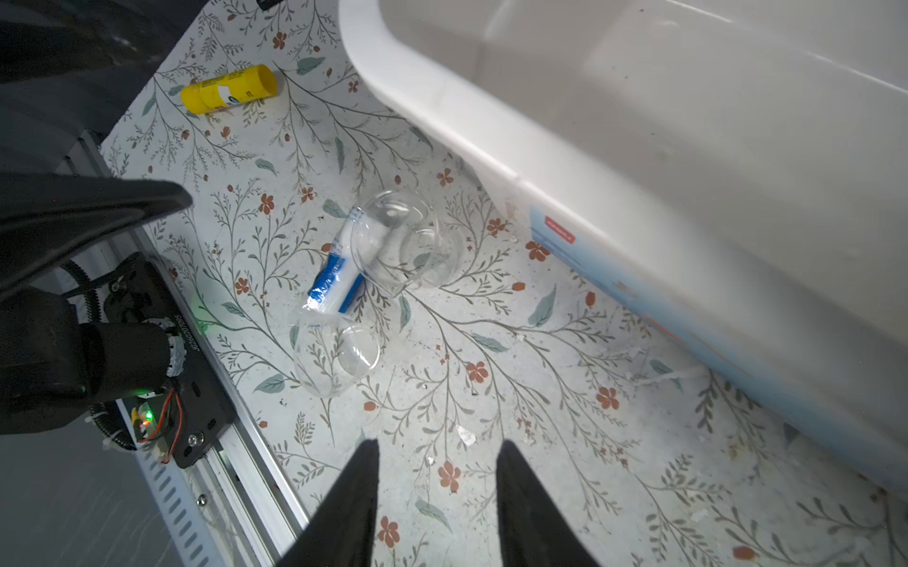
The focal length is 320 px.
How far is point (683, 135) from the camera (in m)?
0.215
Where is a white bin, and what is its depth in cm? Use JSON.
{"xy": [688, 138], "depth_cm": 21.3}
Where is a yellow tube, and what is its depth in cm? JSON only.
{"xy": [247, 85], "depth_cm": 30.5}
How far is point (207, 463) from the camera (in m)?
0.293
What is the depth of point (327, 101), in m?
0.304
